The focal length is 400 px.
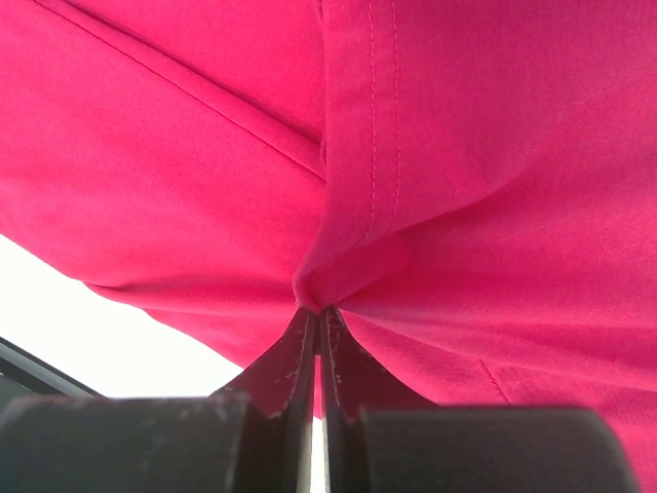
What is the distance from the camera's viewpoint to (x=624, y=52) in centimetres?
10.7

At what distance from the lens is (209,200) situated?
0.536 ft

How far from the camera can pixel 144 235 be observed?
18.0 cm

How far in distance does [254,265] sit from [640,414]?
0.542 feet

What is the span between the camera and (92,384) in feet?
0.897

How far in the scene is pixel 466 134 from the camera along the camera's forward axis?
121 mm

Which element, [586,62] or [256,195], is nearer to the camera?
[586,62]

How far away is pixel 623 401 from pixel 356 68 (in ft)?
0.527

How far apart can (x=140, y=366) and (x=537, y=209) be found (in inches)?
9.41

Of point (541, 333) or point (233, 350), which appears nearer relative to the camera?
point (541, 333)

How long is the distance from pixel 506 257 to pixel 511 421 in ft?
0.389

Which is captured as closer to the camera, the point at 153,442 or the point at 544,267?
the point at 153,442

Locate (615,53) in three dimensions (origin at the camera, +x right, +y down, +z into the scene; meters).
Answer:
(0.077, -0.053, 0.107)

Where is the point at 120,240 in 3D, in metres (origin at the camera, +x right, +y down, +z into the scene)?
(-0.097, -0.005, 0.185)

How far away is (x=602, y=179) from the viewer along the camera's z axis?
12.1cm

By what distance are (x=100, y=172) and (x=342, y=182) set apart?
0.111m

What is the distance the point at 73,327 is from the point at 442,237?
239 mm

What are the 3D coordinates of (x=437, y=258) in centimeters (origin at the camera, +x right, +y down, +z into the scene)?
(3.9, 0.2, 14.6)

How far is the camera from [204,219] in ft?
0.544

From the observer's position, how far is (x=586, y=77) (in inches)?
4.31

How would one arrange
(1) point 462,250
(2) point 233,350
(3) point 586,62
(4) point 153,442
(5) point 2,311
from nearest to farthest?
(4) point 153,442 < (3) point 586,62 < (1) point 462,250 < (2) point 233,350 < (5) point 2,311

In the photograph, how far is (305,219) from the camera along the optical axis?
0.157 metres

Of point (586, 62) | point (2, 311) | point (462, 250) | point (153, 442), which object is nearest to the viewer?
point (153, 442)
